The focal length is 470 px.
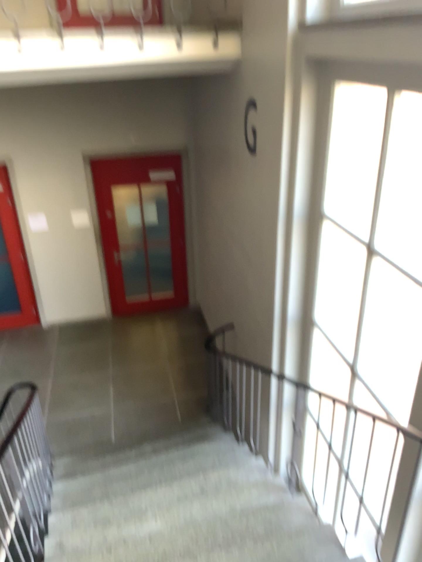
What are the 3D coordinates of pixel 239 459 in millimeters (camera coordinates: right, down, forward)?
(223, 1445, 3812)

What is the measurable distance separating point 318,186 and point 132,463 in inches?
108

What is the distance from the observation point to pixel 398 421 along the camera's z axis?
220 centimetres

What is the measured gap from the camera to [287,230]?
342cm

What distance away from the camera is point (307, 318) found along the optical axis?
360 cm

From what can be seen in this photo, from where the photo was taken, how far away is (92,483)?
12.5 feet

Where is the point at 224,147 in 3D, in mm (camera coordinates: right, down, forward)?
(119, -1280, 4578)

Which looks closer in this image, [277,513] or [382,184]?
[382,184]

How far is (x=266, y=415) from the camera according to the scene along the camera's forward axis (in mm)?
3588

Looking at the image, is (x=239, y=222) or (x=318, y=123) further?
(x=239, y=222)

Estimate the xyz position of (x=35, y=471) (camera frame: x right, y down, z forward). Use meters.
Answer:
(-1.18, 1.29, 3.17)

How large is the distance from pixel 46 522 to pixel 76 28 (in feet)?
10.9

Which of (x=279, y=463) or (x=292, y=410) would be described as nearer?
(x=292, y=410)

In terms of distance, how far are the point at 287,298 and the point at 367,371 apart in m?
0.98

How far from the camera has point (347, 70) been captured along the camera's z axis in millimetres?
2586

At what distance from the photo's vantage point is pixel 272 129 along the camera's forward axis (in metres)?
3.29

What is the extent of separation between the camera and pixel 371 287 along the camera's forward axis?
264 centimetres

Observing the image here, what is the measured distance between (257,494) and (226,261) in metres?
2.40

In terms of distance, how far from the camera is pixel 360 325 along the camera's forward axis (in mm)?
2836

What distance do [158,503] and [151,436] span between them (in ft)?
4.67

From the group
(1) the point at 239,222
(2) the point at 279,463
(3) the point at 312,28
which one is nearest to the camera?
(3) the point at 312,28

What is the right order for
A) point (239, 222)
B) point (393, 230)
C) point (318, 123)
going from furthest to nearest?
point (239, 222)
point (318, 123)
point (393, 230)

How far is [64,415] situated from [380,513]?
357 centimetres
